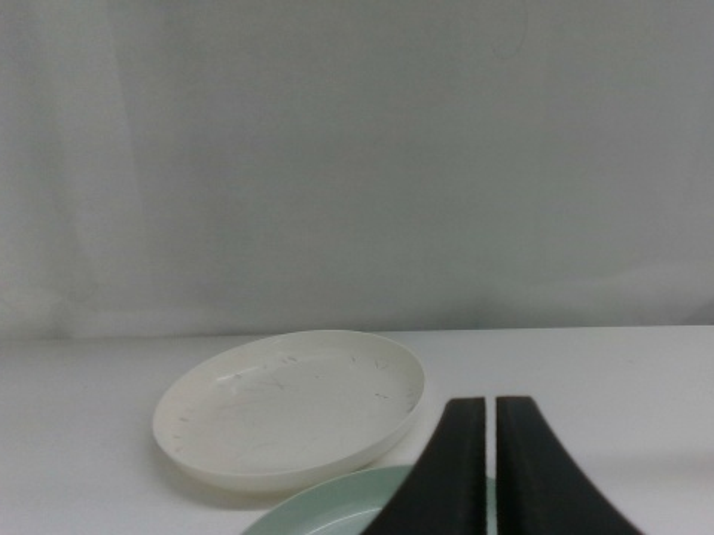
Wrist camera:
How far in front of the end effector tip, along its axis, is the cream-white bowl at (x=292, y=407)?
About 31.9 centimetres along the axis.
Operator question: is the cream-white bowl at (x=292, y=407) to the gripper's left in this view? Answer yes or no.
yes
